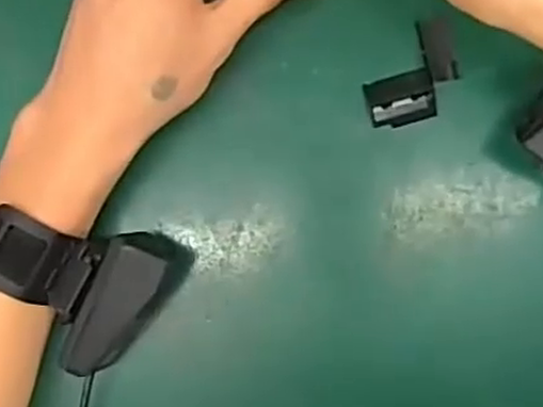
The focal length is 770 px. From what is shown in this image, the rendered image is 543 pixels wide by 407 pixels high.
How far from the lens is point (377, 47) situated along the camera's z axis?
38.4 centimetres

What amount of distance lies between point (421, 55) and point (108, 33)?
155 millimetres

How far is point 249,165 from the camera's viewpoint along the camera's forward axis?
1.267 ft

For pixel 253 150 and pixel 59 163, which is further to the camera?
pixel 253 150

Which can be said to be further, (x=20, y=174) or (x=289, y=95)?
(x=289, y=95)

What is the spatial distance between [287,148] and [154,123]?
7.3 cm

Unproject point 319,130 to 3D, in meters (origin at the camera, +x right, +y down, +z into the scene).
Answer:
(0.024, -0.037, 0.387)

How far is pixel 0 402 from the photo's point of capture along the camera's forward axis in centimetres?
35.3

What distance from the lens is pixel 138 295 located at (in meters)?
0.352

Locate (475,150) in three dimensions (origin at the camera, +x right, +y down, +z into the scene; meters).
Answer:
(0.103, -0.027, 0.393)

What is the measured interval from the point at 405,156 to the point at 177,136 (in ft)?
0.378

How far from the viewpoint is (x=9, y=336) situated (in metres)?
0.348

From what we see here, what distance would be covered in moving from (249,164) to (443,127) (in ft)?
0.326

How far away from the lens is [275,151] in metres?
0.387

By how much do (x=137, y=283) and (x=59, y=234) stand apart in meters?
0.041

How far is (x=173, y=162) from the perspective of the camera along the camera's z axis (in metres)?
0.376

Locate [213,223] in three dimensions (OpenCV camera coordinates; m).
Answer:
(-0.029, 0.010, 0.386)

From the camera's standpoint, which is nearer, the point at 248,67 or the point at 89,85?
the point at 89,85

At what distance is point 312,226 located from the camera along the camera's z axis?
1.285 feet

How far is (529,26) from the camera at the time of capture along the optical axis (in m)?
0.302

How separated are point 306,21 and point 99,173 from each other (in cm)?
12.5
